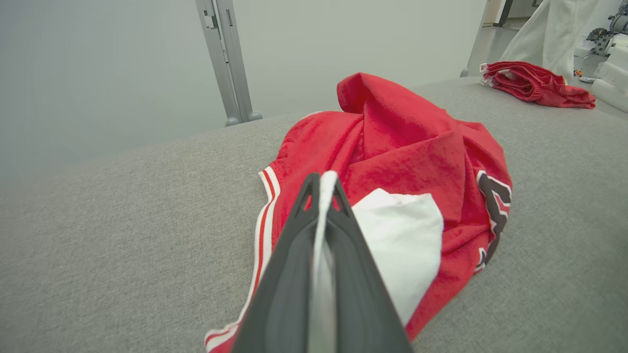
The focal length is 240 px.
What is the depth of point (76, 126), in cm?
51.9
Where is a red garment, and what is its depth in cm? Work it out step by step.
Position in the image: (522, 79)
Edges: (533, 101), (543, 68)
Size in the image = sqrt((543 - 533)^2 + (101 - 68)^2) = 34 px
True size: about 5.6 cm
Depth = focal length * true size / size in the image = 240 * 5.6 / 34 = 39.5 cm
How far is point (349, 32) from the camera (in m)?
0.70
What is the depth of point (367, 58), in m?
0.78
